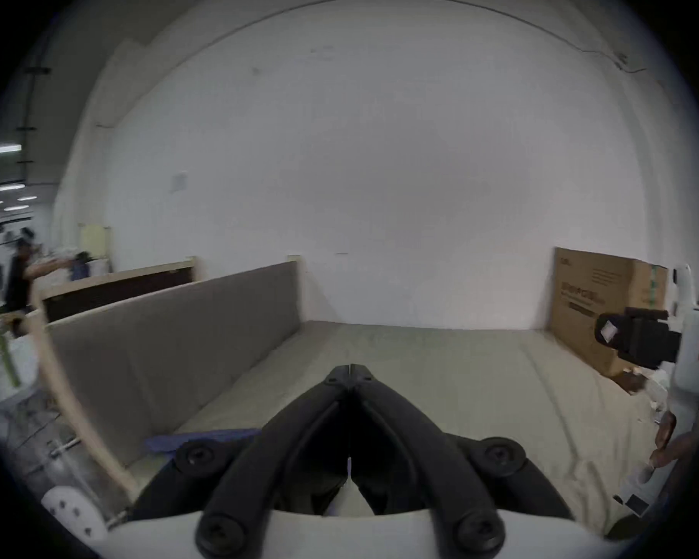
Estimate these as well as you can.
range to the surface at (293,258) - 126.3 centimetres.
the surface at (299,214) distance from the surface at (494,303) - 123.2 centimetres.
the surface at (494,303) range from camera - 105.5 centimetres.
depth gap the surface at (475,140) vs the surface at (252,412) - 40.9 centimetres.
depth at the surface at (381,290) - 118.5 centimetres.
